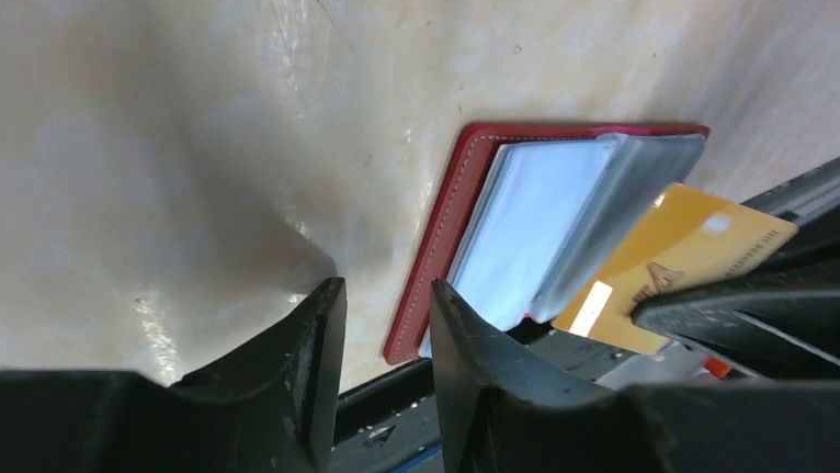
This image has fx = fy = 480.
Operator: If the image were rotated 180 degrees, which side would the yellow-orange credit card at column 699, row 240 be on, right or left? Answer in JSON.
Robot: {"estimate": "left"}
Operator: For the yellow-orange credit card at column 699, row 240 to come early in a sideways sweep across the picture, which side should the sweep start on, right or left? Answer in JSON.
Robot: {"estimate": "right"}
